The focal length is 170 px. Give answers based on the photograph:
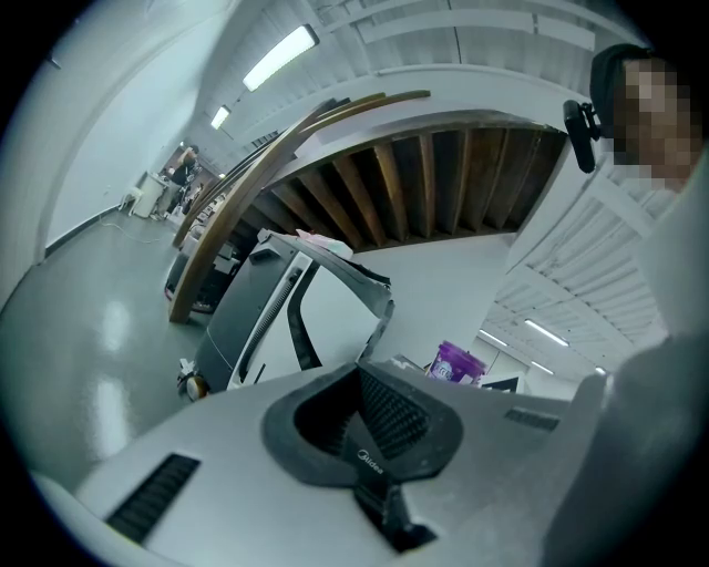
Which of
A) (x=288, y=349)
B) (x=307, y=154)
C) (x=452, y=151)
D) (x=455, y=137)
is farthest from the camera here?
(x=307, y=154)

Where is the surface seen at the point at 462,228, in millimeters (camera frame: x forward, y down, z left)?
(1650, -587, -1196)

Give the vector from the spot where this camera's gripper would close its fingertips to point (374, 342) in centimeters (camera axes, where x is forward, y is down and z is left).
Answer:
(132.9, 50.3, -16.2)

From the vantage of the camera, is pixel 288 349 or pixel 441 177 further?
pixel 441 177

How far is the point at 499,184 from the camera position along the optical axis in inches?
41.37

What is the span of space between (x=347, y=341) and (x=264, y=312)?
0.33m

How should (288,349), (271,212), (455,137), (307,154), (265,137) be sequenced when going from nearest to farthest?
(288,349), (455,137), (307,154), (271,212), (265,137)

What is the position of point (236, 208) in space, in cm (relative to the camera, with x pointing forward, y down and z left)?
(101.9, -53.0, 87.6)

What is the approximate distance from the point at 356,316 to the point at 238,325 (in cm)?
48.2

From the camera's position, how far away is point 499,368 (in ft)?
13.09

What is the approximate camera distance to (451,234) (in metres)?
1.66

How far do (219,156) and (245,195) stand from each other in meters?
4.18

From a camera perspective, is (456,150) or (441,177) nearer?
(456,150)

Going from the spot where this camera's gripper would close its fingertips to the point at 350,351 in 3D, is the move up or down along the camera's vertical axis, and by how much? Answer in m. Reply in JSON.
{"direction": "down", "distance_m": 0.211}

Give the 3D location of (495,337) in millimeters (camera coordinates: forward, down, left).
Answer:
(3983, 1684, -4154)

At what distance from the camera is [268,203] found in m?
1.32

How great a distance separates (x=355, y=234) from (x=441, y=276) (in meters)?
1.06

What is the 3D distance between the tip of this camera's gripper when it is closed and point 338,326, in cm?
46.9

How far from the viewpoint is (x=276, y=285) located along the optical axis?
597mm

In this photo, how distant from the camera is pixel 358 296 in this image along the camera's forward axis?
1.884ft

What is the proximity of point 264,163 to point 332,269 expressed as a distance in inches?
43.92

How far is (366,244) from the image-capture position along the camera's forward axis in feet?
6.73

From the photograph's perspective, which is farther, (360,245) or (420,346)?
(360,245)

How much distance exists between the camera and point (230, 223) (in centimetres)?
103.1

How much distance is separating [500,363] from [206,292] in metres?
7.04

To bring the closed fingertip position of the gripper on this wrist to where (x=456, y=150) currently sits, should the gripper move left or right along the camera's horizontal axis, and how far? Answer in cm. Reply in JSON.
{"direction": "right", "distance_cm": 63.8}

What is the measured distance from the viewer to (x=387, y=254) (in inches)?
76.61
